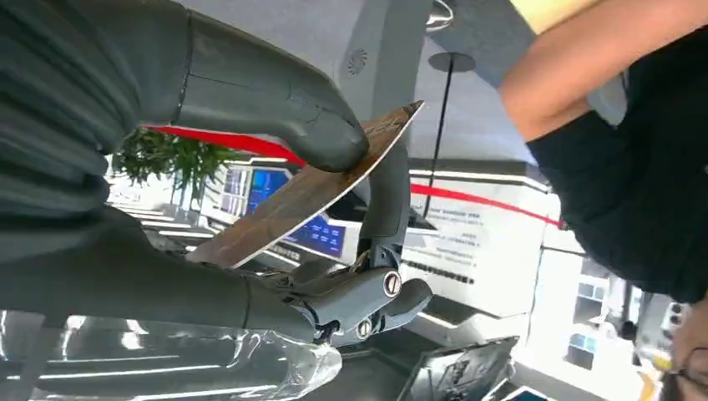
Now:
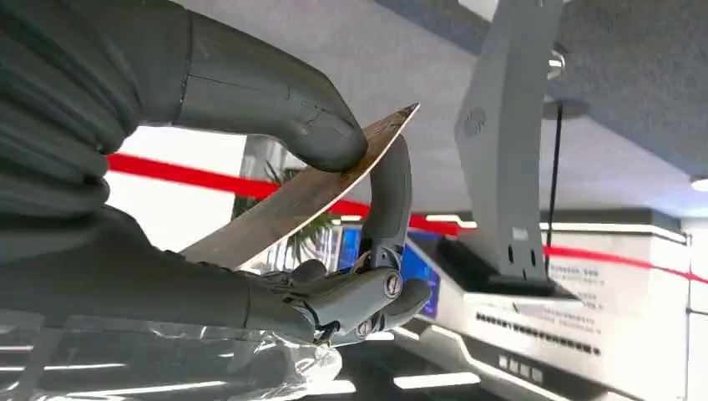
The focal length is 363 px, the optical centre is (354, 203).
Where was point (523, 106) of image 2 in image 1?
[402, 51]
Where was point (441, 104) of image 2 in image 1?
[343, 44]
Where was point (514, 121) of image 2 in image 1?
[392, 65]
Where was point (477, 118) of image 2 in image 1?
[359, 59]
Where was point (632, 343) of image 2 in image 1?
[498, 273]
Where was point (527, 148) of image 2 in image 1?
[402, 92]
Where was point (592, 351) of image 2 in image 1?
[468, 281]
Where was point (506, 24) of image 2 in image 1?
out of view
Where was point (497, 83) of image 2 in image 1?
[378, 26]
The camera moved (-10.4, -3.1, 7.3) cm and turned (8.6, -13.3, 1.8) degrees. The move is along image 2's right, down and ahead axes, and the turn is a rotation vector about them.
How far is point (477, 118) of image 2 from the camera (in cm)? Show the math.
In image 1: (359, 59)
Lens distortion: small
With the camera's turn undone = (359, 59) rotated by (-8.6, 13.3, -1.8) degrees = (439, 115)
Disparity in x = 439 - 477 = -38 px
Pixels from centre = 439 - 354 = 85 px
Depth = (focal length * move right - pixels from centre * move ahead) / disparity = (363 * (-10.4) - 85 * 7.3) / (-38) = (-3775.2 - 620.5) / (-38) = -4395.7 / (-38) = 115.7 cm
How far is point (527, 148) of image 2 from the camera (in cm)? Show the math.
In image 1: (402, 92)
Lens distortion: small
With the camera's turn undone = (402, 92) rotated by (-8.6, 13.3, -1.8) degrees = (486, 142)
Disparity in x = 486 - 527 = -41 px
Pixels from centre = 486 - 354 = 132 px
Depth = (focal length * move right - pixels from centre * move ahead) / disparity = (363 * (-10.4) - 132 * 7.3) / (-41) = (-3775.2 - 963.6) / (-41) = -4738.8 / (-41) = 115.6 cm
